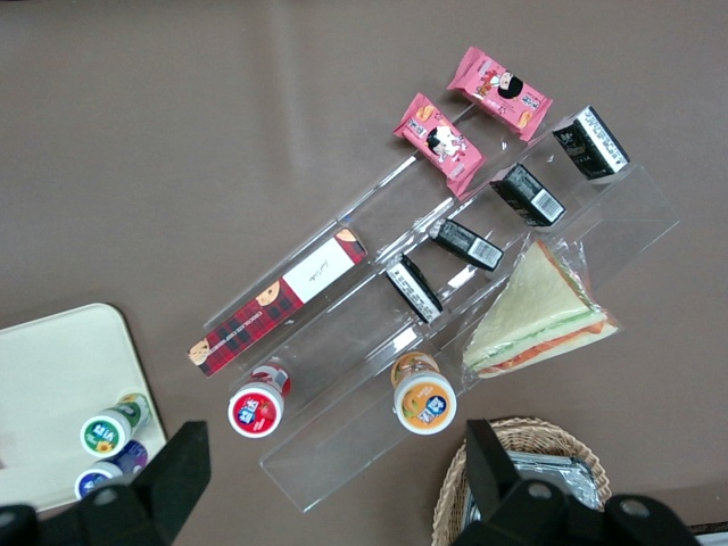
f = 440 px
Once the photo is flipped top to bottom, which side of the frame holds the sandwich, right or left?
right

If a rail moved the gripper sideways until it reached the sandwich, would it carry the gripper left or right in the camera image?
right

